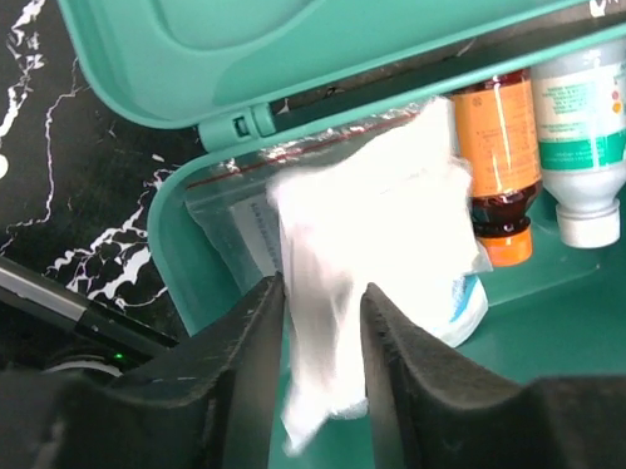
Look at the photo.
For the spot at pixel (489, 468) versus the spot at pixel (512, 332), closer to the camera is the spot at pixel (489, 468).
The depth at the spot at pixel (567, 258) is 28.4 cm.
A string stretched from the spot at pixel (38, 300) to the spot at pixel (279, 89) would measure 21.4 cm.
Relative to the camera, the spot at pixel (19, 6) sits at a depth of 22.9 cm.
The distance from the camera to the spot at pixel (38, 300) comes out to 27.4 cm.
